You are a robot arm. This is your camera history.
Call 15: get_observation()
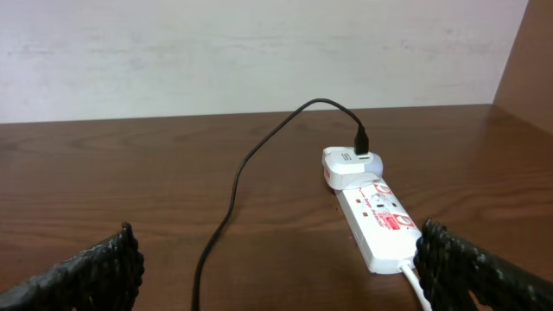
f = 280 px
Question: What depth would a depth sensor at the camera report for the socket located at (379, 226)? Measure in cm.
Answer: 29.2 centimetres

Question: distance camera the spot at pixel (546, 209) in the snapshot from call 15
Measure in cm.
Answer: 35.0 centimetres

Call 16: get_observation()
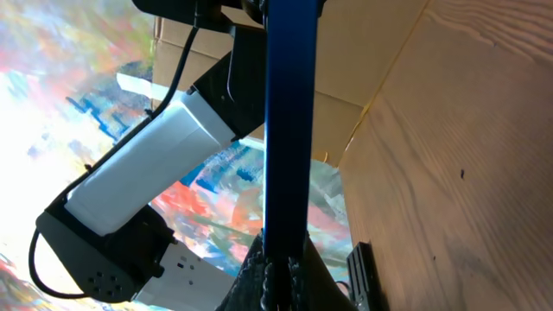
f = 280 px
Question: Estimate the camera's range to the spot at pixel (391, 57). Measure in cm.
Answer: 69.5 centimetres

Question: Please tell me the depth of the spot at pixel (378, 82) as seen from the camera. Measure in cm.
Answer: 73.6 centimetres

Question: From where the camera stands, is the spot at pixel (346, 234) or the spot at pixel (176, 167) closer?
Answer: The spot at pixel (176, 167)

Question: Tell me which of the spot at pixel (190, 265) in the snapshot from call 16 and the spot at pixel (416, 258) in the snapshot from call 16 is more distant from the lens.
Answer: The spot at pixel (416, 258) in the snapshot from call 16

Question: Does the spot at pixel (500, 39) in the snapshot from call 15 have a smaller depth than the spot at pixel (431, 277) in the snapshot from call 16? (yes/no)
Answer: No

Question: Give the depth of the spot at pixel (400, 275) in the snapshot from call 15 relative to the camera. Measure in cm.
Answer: 26.9 centimetres

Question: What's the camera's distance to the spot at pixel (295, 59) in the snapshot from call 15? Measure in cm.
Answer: 56.9 centimetres

